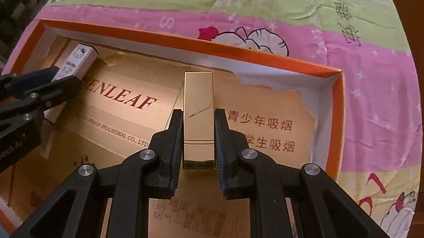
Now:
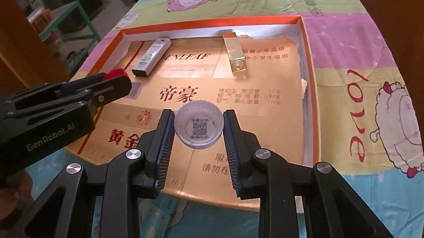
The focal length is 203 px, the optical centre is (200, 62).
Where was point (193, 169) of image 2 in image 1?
out of view
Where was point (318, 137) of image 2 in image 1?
out of view
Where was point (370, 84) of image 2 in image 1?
[385, 198]
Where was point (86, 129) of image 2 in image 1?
on the gripper
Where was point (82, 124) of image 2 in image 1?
on the gripper
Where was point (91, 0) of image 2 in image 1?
out of view
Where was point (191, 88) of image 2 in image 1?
hidden
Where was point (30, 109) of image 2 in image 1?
on the gripper
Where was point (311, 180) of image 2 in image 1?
on the gripper
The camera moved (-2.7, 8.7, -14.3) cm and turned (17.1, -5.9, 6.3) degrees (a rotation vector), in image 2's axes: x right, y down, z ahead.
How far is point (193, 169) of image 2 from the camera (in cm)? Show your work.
Same point in image 1: out of view, so can't triangulate
Depth by eye ≈ 17.1 cm
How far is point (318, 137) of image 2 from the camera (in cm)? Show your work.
Same point in image 1: out of view, so can't triangulate
Depth by eye ≈ 13.1 cm
